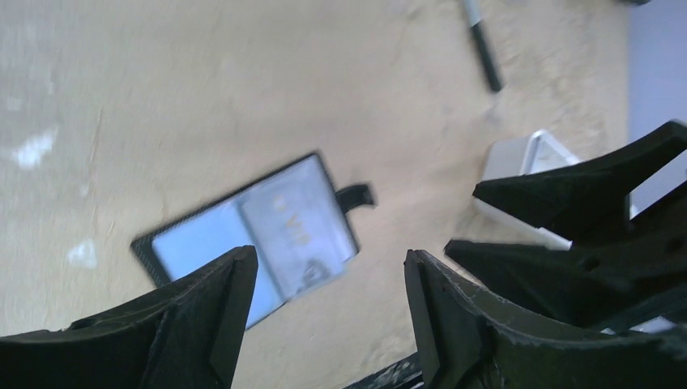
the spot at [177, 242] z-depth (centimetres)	24.6
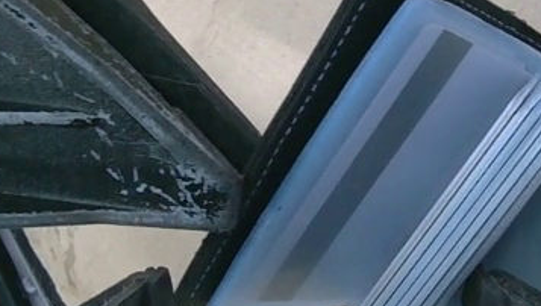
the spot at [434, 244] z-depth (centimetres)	13.3
